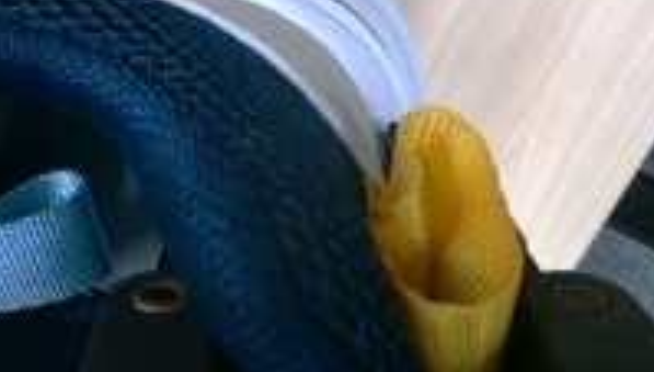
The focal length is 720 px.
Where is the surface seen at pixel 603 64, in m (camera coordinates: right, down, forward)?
(0.171, -0.077, 0.457)

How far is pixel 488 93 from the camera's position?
470mm

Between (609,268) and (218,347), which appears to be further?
(609,268)

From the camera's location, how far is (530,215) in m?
0.488

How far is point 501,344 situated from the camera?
79mm

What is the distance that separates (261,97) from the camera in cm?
7.5

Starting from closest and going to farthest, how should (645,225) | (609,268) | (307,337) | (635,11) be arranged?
(307,337), (635,11), (645,225), (609,268)

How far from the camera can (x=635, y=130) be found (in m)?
0.466

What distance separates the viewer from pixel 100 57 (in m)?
0.070

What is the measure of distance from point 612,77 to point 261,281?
1.440ft

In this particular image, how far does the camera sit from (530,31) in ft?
1.498

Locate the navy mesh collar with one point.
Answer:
[149,87]

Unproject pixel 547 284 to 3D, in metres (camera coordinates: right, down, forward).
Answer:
(0.024, 0.011, 0.082)

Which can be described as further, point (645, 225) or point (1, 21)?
point (645, 225)

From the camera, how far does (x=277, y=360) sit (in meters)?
0.067

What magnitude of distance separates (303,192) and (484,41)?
0.413m

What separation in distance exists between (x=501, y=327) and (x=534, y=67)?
41.0 cm
